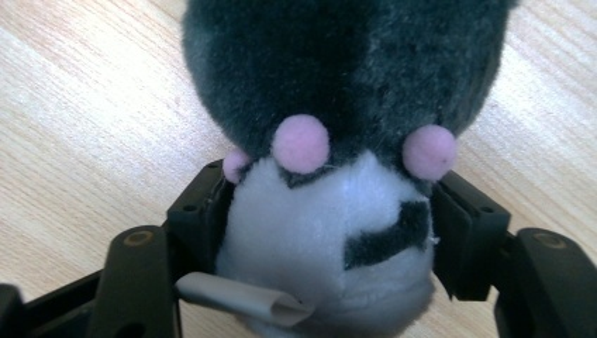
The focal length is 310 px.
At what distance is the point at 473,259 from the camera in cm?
6.8

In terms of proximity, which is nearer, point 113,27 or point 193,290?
point 193,290

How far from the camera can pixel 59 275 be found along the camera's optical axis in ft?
0.38

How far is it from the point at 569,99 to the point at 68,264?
0.18 meters

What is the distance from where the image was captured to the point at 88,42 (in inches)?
3.92

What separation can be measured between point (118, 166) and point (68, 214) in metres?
0.03

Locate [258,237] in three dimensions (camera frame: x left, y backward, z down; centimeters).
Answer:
(0.7, -5.4, 1.2)

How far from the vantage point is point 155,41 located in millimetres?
99

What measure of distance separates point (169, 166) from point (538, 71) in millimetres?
125

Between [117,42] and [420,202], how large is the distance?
0.10 m

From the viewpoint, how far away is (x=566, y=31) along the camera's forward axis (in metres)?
0.09

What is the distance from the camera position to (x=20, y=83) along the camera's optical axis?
102mm

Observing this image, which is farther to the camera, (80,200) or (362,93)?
(80,200)

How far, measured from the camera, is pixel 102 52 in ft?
0.33

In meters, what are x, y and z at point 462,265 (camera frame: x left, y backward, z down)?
(-0.037, -0.068, 0.022)

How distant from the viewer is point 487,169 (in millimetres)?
103
